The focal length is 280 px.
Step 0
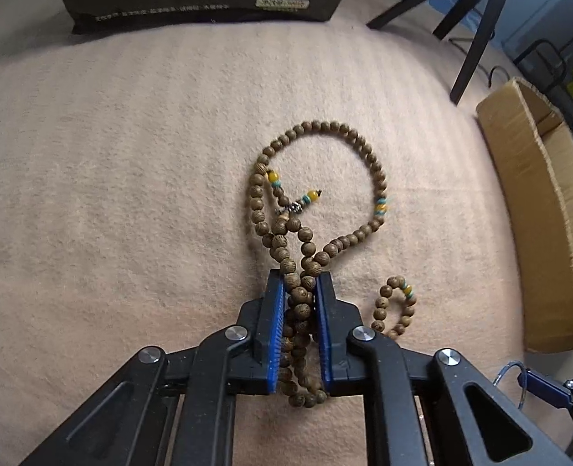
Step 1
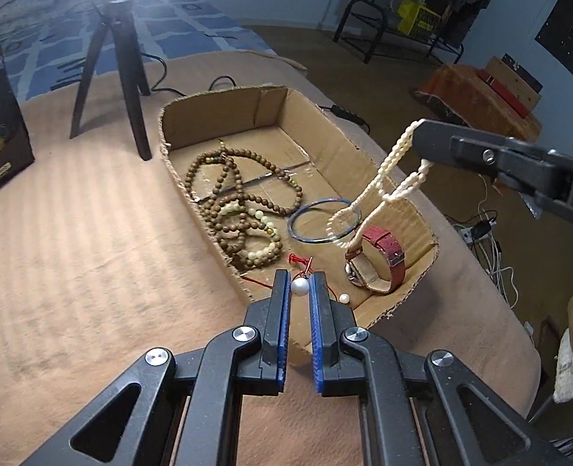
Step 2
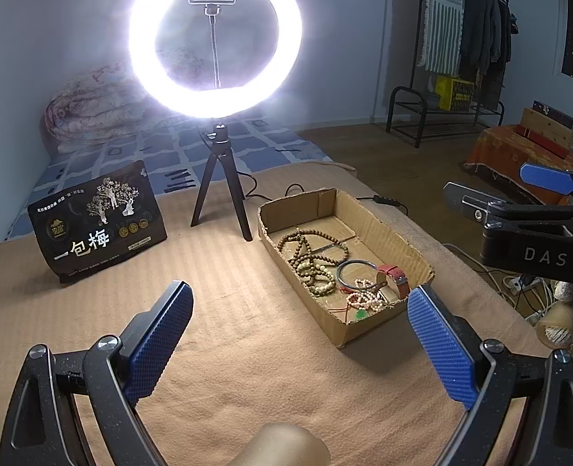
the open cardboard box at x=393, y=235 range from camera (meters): 0.43
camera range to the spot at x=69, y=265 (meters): 0.37
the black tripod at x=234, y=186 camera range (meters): 0.48
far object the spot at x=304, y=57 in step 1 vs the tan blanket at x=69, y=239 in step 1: spot at x=304, y=57 in step 1
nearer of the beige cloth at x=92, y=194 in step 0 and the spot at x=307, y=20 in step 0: beige cloth at x=92, y=194 in step 0
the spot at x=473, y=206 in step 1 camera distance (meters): 0.99
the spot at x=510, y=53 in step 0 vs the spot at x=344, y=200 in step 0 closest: spot at x=344, y=200 in step 0
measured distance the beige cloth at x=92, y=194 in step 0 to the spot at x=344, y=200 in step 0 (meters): 0.14
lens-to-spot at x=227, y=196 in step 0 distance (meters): 0.14
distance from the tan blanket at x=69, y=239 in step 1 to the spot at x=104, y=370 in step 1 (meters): 0.12
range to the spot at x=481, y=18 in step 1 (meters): 1.63
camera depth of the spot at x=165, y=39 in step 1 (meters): 0.47
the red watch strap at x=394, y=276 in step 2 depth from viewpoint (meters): 0.35
